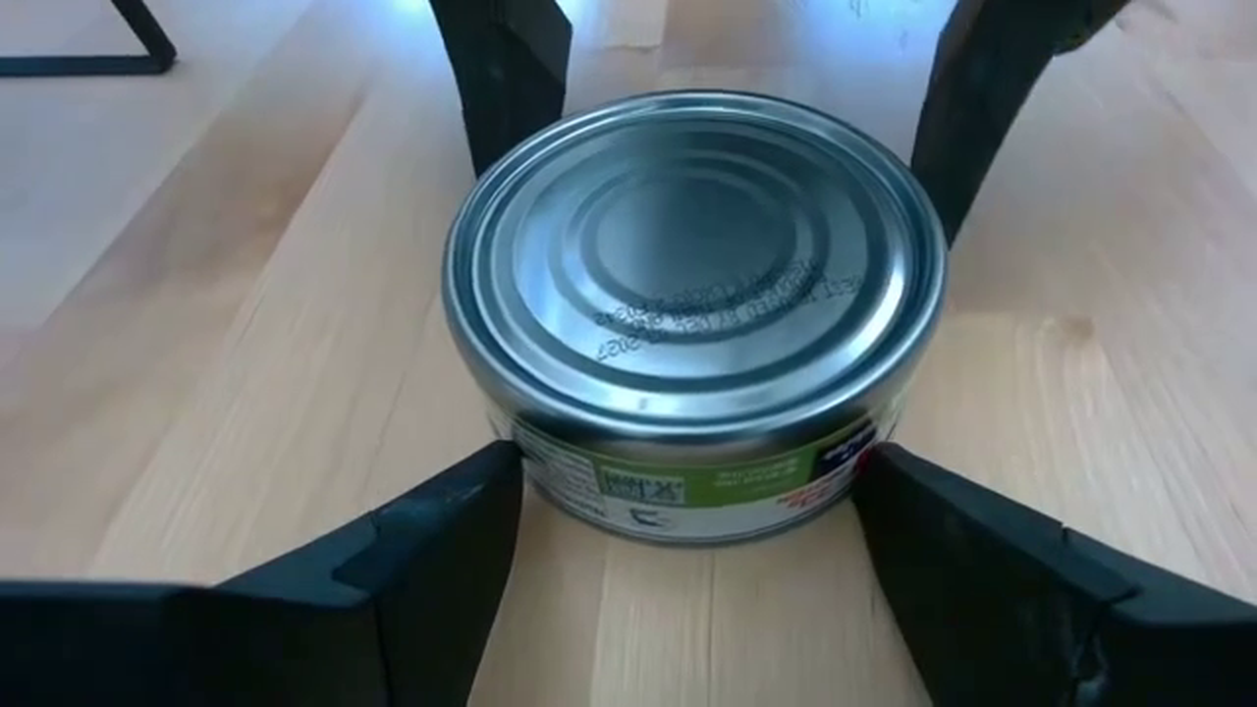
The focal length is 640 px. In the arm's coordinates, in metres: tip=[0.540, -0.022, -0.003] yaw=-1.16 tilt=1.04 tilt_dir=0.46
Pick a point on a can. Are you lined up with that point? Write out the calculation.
Can: pixel (696, 252)
Going straight down, the gripper lands at: (692, 470)
Error right in the picture ~ 0.002 m
Error up in the picture ~ 0.018 m
Picture right, in the arm's axes = (cos(yaw), sin(yaw)) = (cos(-1.16), sin(-1.16)) = (0.399, -0.917)
Picture up, in the arm's axes = (-sin(yaw), cos(yaw)) = (0.917, 0.399)
Move = error right * picture right + error up * picture up = 0.002 * (0.399, -0.917) + 0.018 * (0.917, 0.399) = (0.017, 0.005) m
New position = tip + move = (0.540, -0.022) + (0.017, 0.005) = (0.557, -0.017) m
Distance to move = sqrt(0.017**2 + 0.005**2) = 0.018 m
Lined up (within 0.02 m)? 0.018 < 0.02, so yes
